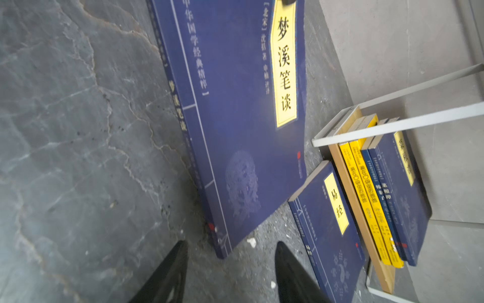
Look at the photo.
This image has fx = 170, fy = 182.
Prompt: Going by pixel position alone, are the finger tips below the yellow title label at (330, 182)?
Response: Yes.

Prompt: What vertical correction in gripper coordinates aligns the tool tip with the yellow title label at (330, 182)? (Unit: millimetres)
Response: In the end effector's frame, the vertical correction needed to align with the yellow title label at (330, 182) is 80 millimetres down.

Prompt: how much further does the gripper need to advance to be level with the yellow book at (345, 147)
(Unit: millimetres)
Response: 173 millimetres from the fingertips.

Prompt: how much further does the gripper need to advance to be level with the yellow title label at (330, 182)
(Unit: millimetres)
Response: 164 millimetres from the fingertips.

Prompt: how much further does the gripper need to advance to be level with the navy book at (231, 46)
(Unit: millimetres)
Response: 68 millimetres from the fingertips.

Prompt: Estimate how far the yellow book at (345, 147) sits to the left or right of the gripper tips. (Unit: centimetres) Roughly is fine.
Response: 18 centimetres to the right to line up with the yellow book at (345, 147).

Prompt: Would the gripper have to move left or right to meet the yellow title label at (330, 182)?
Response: Right, judging by the image.

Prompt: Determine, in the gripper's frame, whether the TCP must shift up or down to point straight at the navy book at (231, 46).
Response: For pointing at the navy book at (231, 46), the required vertical shift in the gripper's frame is up.

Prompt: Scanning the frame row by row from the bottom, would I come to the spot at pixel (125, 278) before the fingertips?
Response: Yes.

